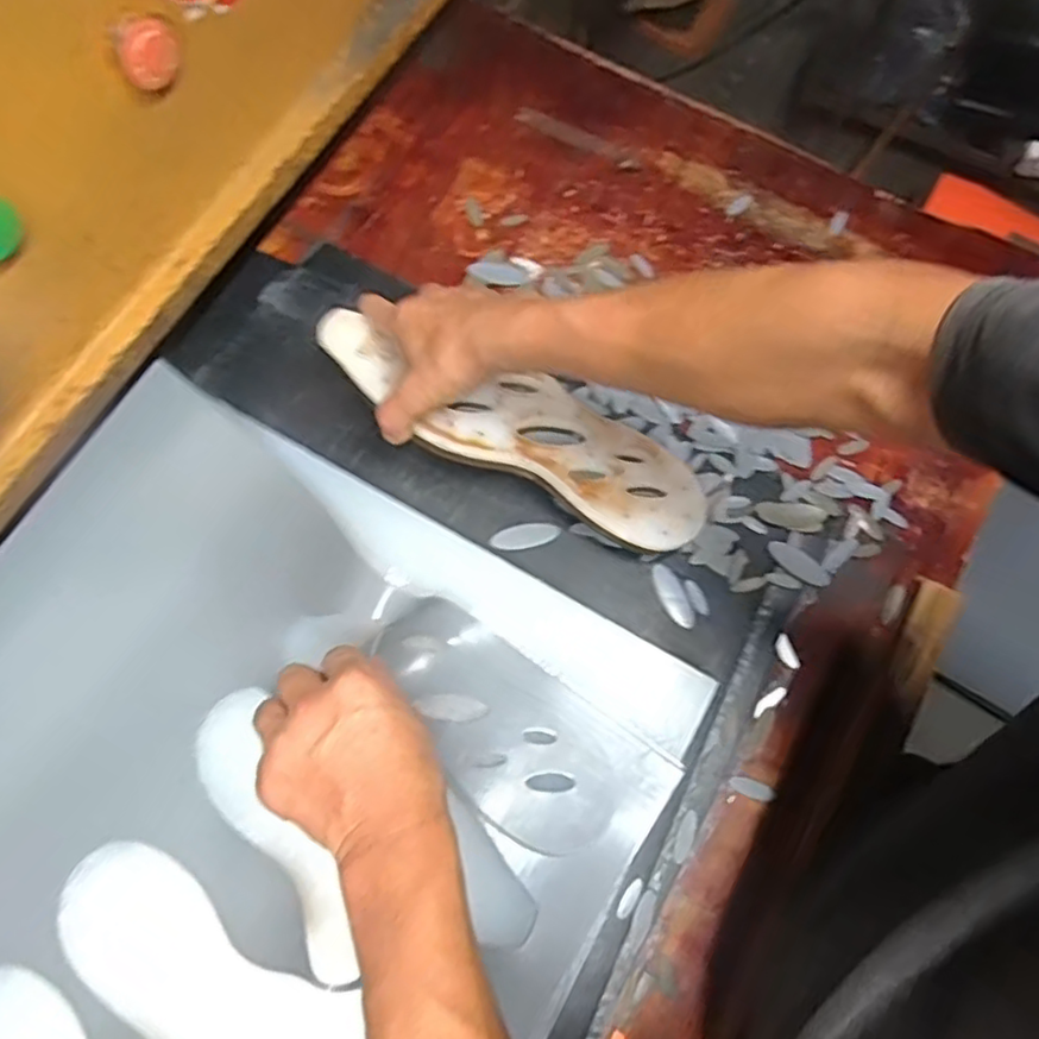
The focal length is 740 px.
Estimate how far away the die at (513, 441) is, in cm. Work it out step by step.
Edges: (317, 325), (705, 520)
Real size: about 33.6 cm
Size in the image = sqrt((705 - 317)^2 + (520 - 325)^2) = 434 px
Distance from the camera = focal length * real size / size in the image = 740 * 33.6 / 434 = 57.3 cm
